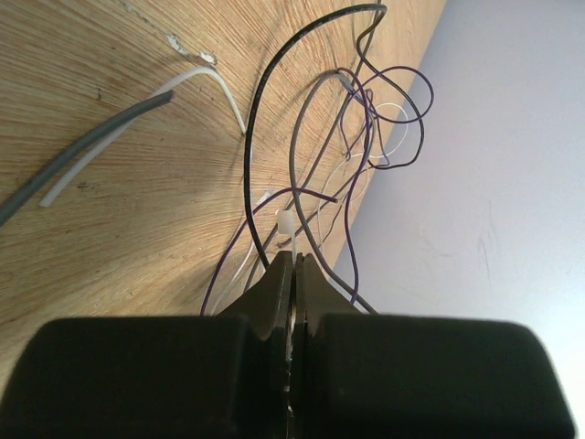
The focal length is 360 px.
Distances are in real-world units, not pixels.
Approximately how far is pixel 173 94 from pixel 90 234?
0.047 m

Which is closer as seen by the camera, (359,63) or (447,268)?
(359,63)

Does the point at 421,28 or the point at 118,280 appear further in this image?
the point at 421,28

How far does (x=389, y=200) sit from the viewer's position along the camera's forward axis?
75.1cm

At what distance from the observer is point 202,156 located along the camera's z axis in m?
0.135

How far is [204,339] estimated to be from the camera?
3.3cm

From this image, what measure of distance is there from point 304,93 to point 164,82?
0.374 ft

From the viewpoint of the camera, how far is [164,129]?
0.110 metres

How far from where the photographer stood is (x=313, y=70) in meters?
0.199

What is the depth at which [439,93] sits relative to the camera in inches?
27.02

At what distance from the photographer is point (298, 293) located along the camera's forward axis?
0.097m

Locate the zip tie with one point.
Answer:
[285, 222]

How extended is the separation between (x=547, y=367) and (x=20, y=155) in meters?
0.094

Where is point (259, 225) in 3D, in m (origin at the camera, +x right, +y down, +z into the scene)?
(-0.022, 0.003, 0.227)

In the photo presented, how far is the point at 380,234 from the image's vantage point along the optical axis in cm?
76.9

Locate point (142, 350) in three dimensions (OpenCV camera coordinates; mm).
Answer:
(-14, 12, 32)

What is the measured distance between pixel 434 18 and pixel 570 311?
59.1 centimetres

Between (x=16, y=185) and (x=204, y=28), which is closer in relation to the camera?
(x=16, y=185)
